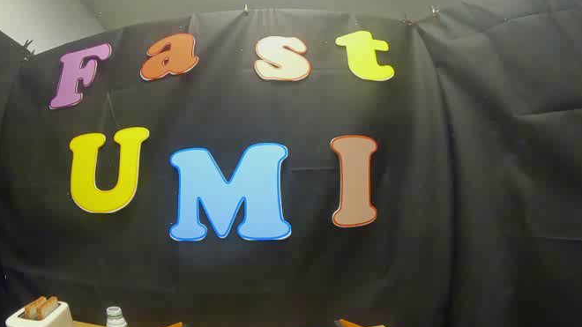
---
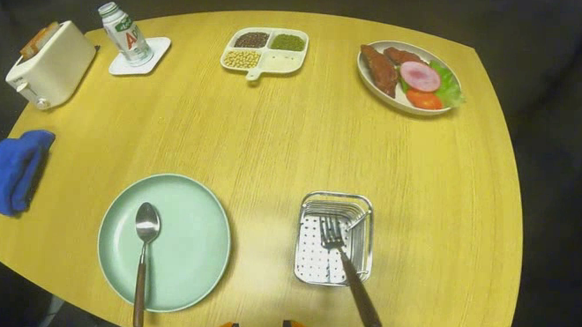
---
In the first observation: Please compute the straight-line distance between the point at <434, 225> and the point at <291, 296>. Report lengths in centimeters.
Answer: 50.8 cm
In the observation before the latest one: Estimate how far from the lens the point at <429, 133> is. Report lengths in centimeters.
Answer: 85.8 cm
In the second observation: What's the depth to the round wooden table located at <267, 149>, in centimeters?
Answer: 44.7 cm
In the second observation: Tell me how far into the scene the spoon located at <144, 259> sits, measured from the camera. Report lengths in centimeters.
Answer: 33.6 cm
